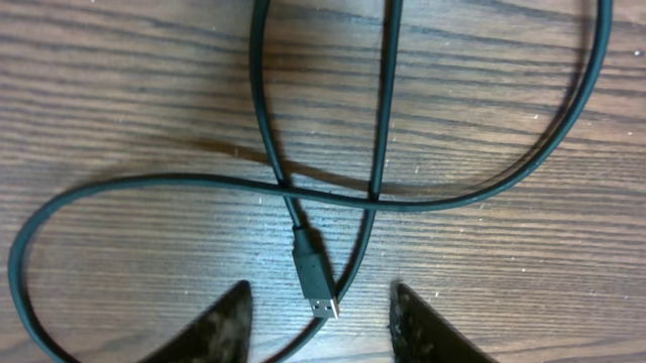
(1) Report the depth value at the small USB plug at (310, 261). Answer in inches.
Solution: 5.5 inches
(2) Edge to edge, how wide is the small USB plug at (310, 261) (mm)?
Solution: 14 millimeters
